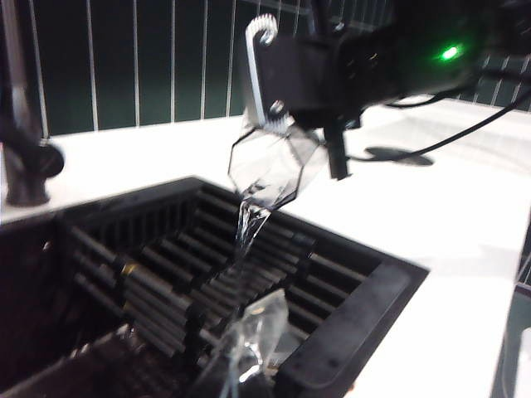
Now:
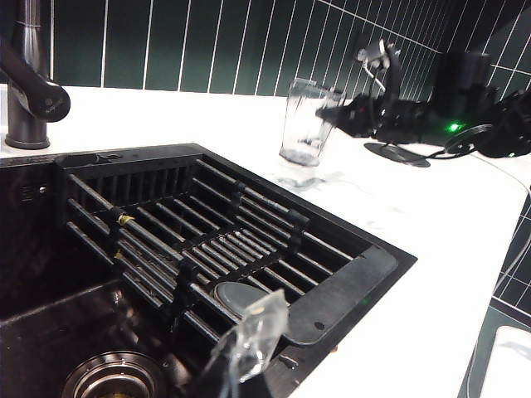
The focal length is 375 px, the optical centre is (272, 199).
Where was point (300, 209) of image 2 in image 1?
[304, 231]
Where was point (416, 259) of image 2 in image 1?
[427, 272]
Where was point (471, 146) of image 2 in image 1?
moved
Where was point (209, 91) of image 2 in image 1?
[203, 118]
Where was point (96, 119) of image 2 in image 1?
[94, 165]
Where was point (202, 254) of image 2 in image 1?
[212, 291]
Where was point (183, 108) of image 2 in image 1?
[179, 140]
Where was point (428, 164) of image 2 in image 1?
[429, 161]
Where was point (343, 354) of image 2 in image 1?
[361, 391]
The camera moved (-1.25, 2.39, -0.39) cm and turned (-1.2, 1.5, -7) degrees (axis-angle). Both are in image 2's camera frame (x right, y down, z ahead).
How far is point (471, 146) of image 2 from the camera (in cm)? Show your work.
In image 1: it moved, so can't triangulate
Depth: about 44.8 cm
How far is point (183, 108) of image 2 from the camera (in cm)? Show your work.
In image 1: (179, 140)
Lens distortion: small
Without the rotation = (179, 140) rotated by (1.2, -1.5, 7) degrees = (177, 120)
Shift in y = 120 - 108 = 12 px
Pixels from centre = 120 - 199 = -79 px
Depth = (focal length * move down - pixels from centre * move ahead) / shift = (375 * 2.39 - (-79) * (-0.39)) / 12 = (896.25 - 30.81) / 12 = 865.44 / 12 = 72.1 cm
